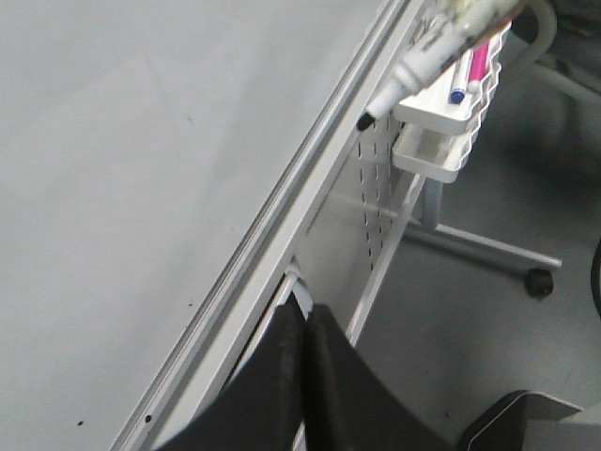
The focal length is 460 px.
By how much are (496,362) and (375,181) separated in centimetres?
60.2

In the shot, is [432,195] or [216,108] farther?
[432,195]

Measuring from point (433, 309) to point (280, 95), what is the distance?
0.82 meters

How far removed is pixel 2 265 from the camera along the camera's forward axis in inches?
6.27

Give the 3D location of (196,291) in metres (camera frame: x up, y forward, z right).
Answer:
(-0.049, 0.270, -0.061)

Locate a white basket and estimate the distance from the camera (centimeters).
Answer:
(441, 116), 46.6 centimeters

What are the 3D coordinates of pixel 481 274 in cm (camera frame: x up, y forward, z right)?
(-14.8, 101.4, 39.2)

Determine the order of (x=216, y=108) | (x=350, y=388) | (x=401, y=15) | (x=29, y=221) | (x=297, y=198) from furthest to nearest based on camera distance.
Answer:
(x=401, y=15)
(x=297, y=198)
(x=216, y=108)
(x=29, y=221)
(x=350, y=388)

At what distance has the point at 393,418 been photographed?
0.224ft

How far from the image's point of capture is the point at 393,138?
21.19 inches

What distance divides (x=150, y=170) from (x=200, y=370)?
142mm

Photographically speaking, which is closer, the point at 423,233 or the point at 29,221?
the point at 29,221

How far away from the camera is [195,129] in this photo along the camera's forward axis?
22.1 cm

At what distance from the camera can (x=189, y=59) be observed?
0.665ft

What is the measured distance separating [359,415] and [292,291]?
0.32 m

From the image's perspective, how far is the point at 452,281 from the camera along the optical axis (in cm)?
101.5

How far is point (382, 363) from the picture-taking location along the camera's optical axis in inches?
37.50

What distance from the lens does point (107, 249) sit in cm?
19.8

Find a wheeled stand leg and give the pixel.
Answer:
(537,280)
